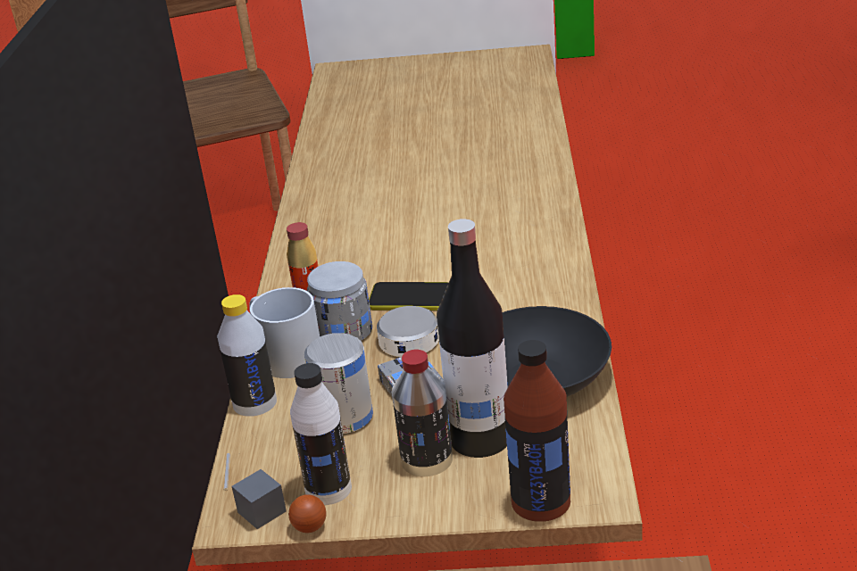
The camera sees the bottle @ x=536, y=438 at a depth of 4.3 ft.
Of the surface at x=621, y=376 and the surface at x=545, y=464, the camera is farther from the surface at x=621, y=376.
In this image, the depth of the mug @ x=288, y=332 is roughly 5.3 ft.
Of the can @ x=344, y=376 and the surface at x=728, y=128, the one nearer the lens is the can @ x=344, y=376.
